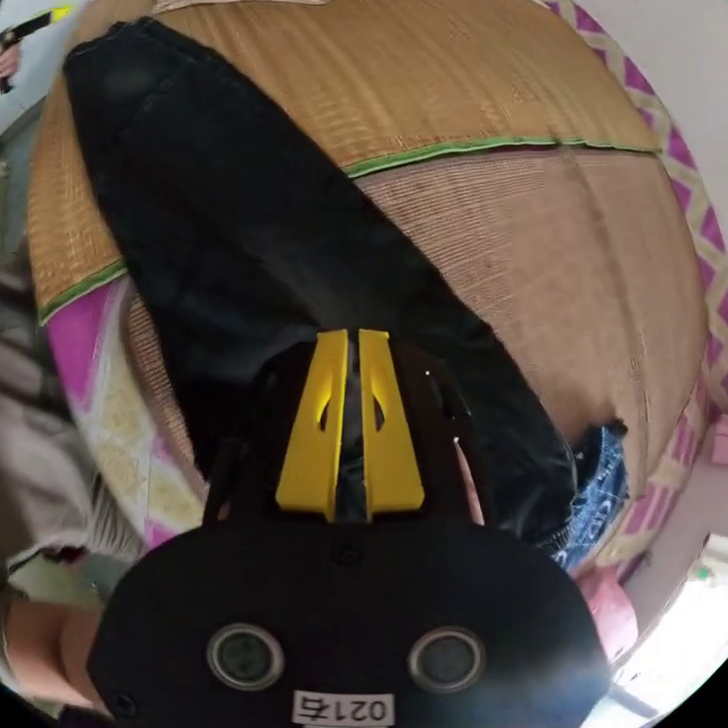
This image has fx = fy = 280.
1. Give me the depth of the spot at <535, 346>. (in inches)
The distance from the camera to the spot at <535, 346> is 17.9 in.
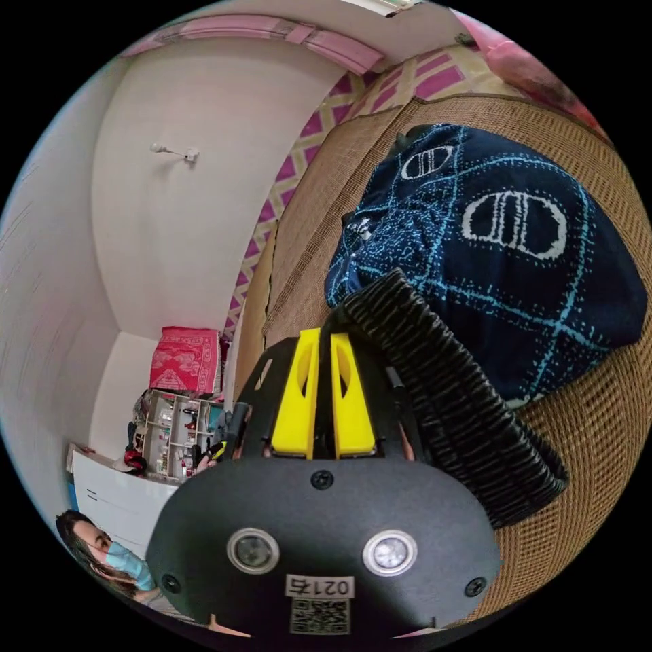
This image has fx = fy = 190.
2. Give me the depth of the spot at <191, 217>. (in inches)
The distance from the camera to the spot at <191, 217> is 69.8 in.
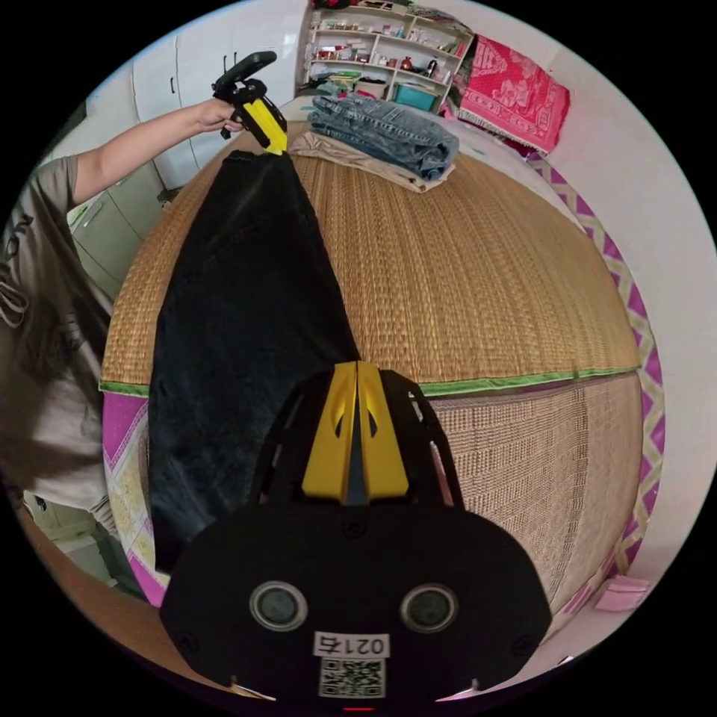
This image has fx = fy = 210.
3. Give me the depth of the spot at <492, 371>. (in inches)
The distance from the camera to the spot at <492, 371> is 15.2 in.
